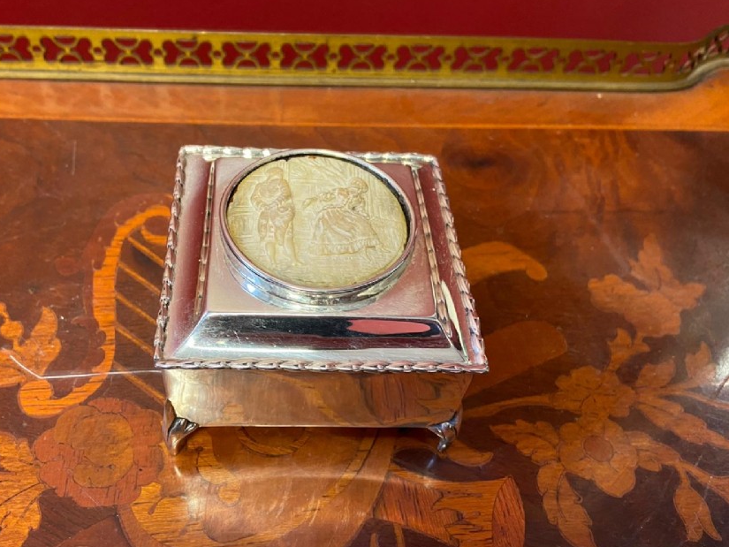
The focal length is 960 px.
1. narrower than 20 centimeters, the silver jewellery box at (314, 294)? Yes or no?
yes
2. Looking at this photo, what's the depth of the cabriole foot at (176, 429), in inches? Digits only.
11.1
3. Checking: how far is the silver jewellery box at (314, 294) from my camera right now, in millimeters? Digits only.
260
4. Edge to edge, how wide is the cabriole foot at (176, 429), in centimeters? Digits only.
1.0
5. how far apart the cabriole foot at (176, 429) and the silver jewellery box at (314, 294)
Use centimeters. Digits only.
6.0
